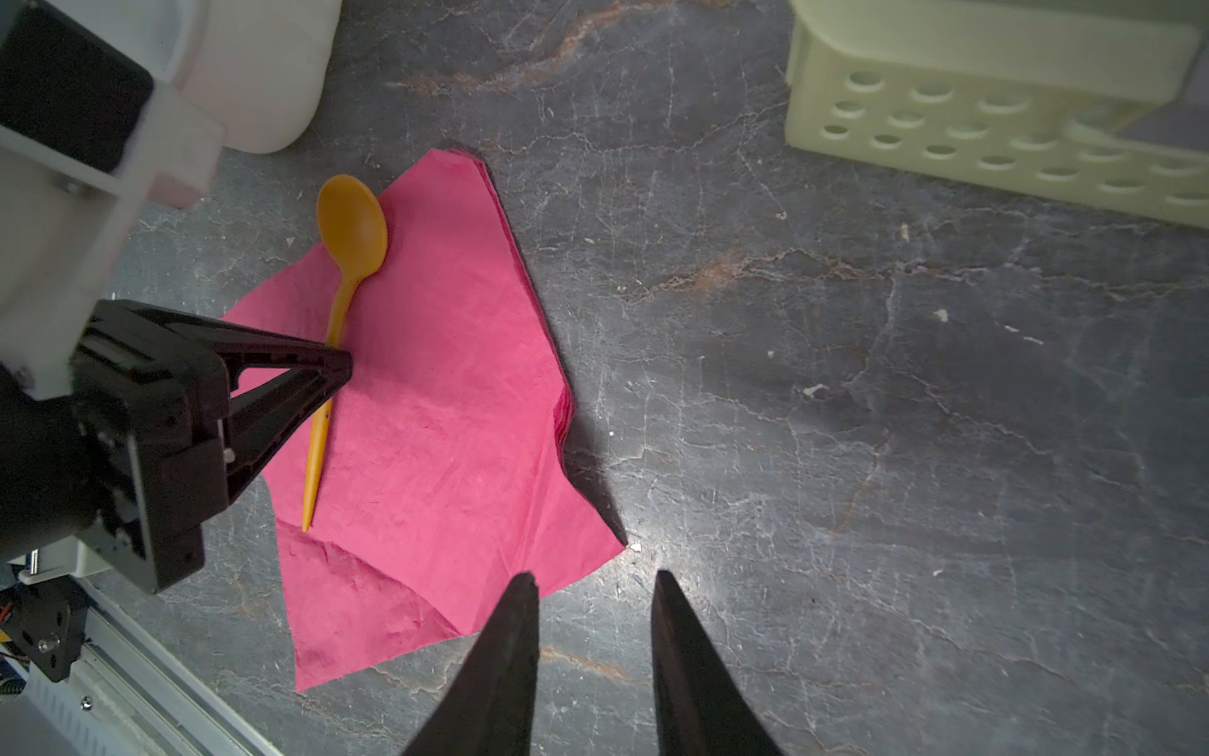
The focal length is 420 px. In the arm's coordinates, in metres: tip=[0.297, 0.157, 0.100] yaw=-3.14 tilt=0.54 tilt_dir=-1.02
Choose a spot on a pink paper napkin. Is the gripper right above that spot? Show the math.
Pink paper napkin: pixel (451, 505)
Going straight down, the gripper lands at: (652, 485)
Gap right in the picture ~ -0.098 m
Gap up in the picture ~ -0.016 m
Picture right, in the arm's axes = (cos(yaw), sin(yaw)) = (cos(-3.14), sin(-3.14)) = (-1.000, -0.002)
Picture up, in the arm's axes = (-sin(yaw), cos(yaw)) = (0.002, -1.000)
Move = gap right * picture right + gap up * picture up = -0.098 * (-1.000, -0.002) + (-0.016) * (0.002, -1.000) = (0.098, 0.016) m
Goal = tip + move = (0.297, 0.157) + (0.098, 0.016) = (0.395, 0.173) m
Distance to move = sqrt(0.098**2 + 0.016**2) = 0.099 m
Lined up (within 0.02 m)? 0.099 >= 0.02, so no
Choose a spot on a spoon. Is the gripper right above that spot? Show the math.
Spoon: pixel (350, 211)
Going straight down, the gripper lands at: (652, 485)
Gap right in the picture ~ -0.141 m
Gap up in the picture ~ 0.116 m
Picture right, in the arm's axes = (cos(yaw), sin(yaw)) = (cos(-3.14), sin(-3.14)) = (-1.000, -0.002)
Picture up, in the arm's axes = (-sin(yaw), cos(yaw)) = (0.002, -1.000)
Move = gap right * picture right + gap up * picture up = -0.141 * (-1.000, -0.002) + 0.116 * (0.002, -1.000) = (0.141, -0.116) m
Goal = tip + move = (0.297, 0.157) + (0.141, -0.116) = (0.438, 0.041) m
Distance to move = sqrt(0.141**2 + (-0.116)**2) = 0.183 m
Lined up (within 0.02 m)? 0.183 >= 0.02, so no
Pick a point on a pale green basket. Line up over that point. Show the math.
Pale green basket: pixel (1047, 92)
Going straight down, the gripper lands at: (652, 485)
Gap right in the picture ~ 0.083 m
Gap up in the picture ~ 0.094 m
Picture right, in the arm's axes = (cos(yaw), sin(yaw)) = (cos(-3.14), sin(-3.14)) = (-1.000, -0.002)
Picture up, in the arm's axes = (-sin(yaw), cos(yaw)) = (0.002, -1.000)
Move = gap right * picture right + gap up * picture up = 0.083 * (-1.000, -0.002) + 0.094 * (0.002, -1.000) = (-0.083, -0.094) m
Goal = tip + move = (0.297, 0.157) + (-0.083, -0.094) = (0.214, 0.063) m
Distance to move = sqrt((-0.083)**2 + (-0.094)**2) = 0.125 m
Lined up already (within 0.02 m)? 0.125 >= 0.02, so no
